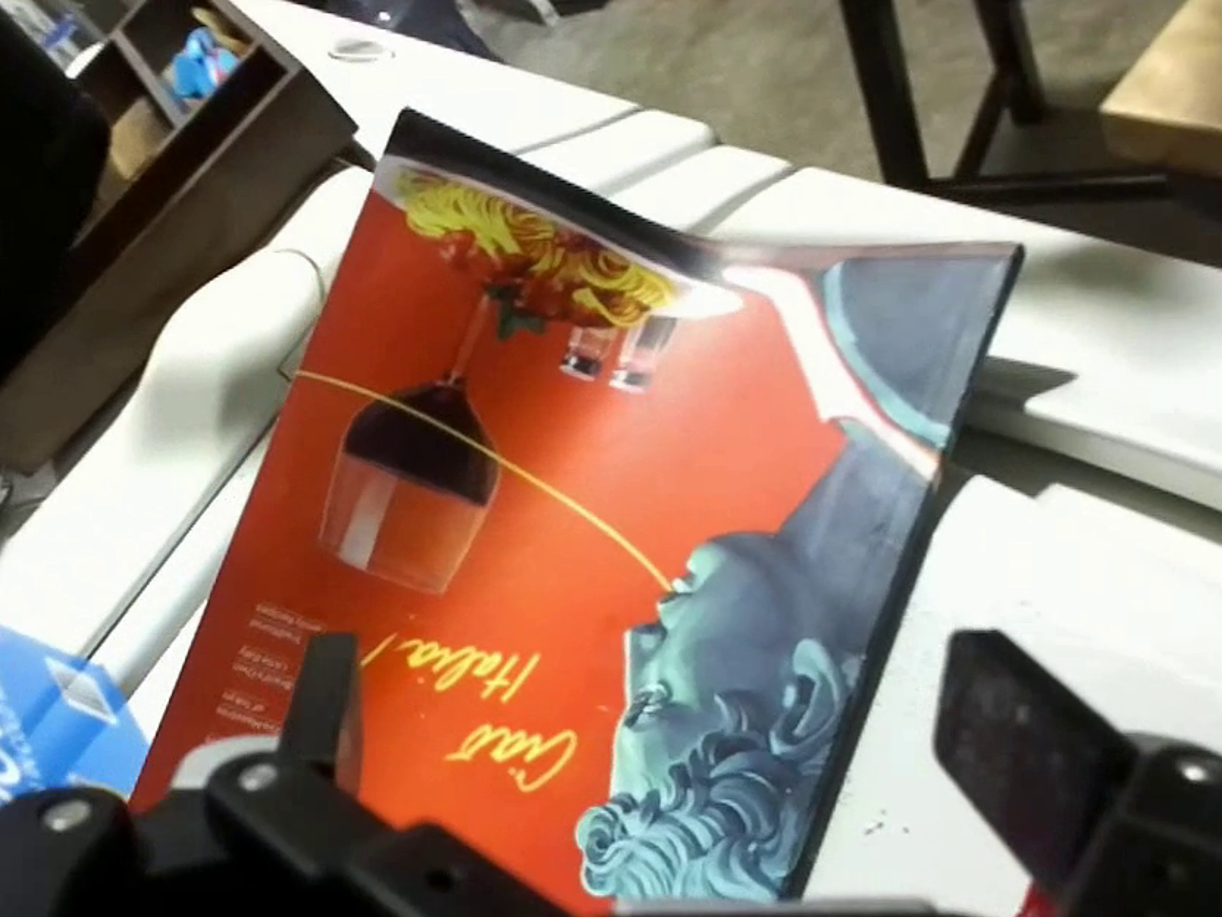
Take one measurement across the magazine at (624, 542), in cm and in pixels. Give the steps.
Physical size ≈ 21.9 cm
Opposite edges: (278, 426), (892, 632)
Size in the image = √((892 - 278)² + (632 - 426)²) = 648 px
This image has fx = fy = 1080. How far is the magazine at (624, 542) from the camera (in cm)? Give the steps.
Depth = focal length · physical size / size in the image = 1080 · 21.9 / 648 = 36.5 cm
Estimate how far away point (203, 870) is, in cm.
11.0
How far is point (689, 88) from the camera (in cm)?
220.9
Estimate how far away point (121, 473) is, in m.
0.63
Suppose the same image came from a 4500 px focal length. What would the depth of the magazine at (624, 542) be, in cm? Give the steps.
Depth = focal length · physical size / size in the image = 4500 · 21.9 / 648 = 152.1 cm
